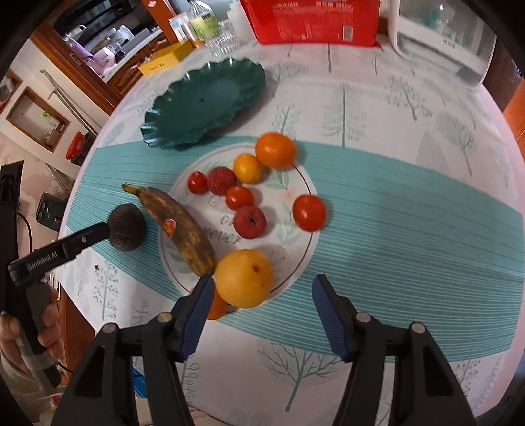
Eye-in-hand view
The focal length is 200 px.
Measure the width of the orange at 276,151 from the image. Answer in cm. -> 4.3cm
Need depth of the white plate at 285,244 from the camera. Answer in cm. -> 20.1cm
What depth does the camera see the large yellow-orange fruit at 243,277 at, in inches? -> 6.1in
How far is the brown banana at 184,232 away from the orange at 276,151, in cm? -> 12.3cm
